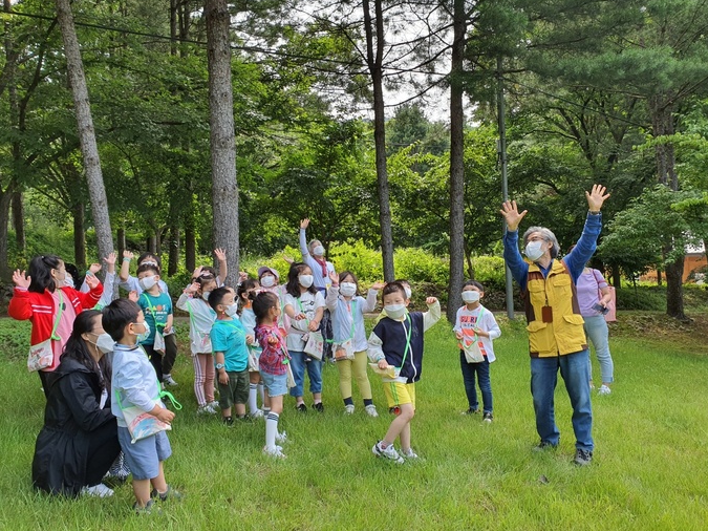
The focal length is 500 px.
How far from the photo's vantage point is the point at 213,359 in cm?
595

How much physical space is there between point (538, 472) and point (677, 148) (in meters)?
11.8

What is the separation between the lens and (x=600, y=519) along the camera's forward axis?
3.38 m

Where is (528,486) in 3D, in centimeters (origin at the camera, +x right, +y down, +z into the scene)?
(137, 173, 391)

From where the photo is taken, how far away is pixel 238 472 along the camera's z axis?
411 cm

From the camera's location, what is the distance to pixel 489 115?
53.7 feet

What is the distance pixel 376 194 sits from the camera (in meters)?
16.3

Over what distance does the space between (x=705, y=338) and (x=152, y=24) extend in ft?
65.2

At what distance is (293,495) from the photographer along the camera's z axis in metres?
3.79

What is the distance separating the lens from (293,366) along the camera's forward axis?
20.4ft

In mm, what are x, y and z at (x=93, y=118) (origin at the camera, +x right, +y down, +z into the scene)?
(-6034, -3419, 11674)

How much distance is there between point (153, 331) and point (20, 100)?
10.3 meters

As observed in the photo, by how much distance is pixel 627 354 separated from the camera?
11.6 metres

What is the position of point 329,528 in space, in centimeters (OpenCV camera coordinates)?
(-16, 173, 329)

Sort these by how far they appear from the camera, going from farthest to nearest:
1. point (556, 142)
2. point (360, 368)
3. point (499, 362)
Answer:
1. point (556, 142)
2. point (499, 362)
3. point (360, 368)

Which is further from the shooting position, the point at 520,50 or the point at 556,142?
the point at 556,142

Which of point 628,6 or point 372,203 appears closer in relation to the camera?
point 628,6

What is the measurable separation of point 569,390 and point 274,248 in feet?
67.6

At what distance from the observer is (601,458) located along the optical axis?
4526 mm

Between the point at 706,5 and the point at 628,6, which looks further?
the point at 706,5

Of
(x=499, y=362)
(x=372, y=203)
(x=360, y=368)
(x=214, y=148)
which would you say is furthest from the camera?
(x=372, y=203)

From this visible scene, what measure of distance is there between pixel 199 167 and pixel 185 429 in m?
9.91

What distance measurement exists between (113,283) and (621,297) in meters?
22.5
